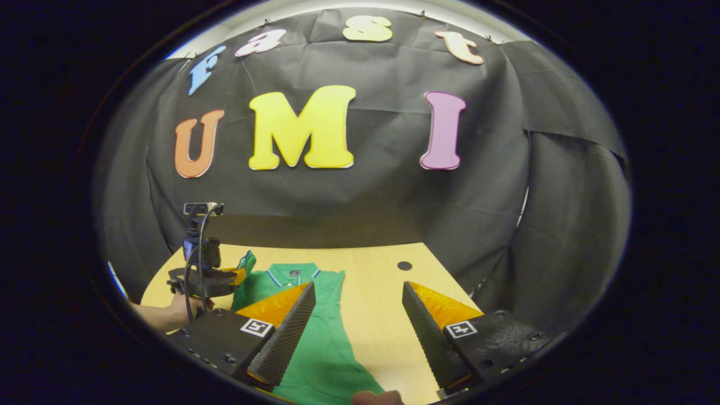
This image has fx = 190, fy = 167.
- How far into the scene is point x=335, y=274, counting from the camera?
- approx. 52.8 centimeters
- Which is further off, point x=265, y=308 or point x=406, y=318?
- point x=406, y=318
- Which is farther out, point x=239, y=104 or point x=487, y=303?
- point x=487, y=303
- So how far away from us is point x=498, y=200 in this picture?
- approx. 59.1 centimeters
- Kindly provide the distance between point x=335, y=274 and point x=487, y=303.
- approx. 77.1 centimeters
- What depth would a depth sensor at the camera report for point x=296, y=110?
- approx. 46.0 centimeters
